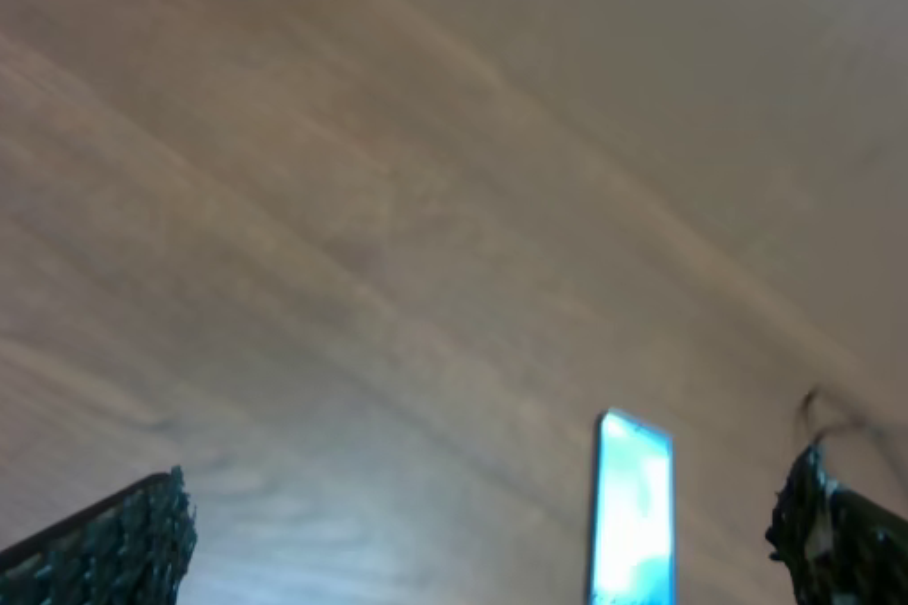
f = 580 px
[request] Is the tool tip left of the phone at <634, 504>?
1: No 2: Yes
[reply] 2
[request] How far forward until the jaws are level with the phone at <634, 504>?
1: 48.1 centimetres 2: 14.9 centimetres 3: 26.8 centimetres
[reply] 3
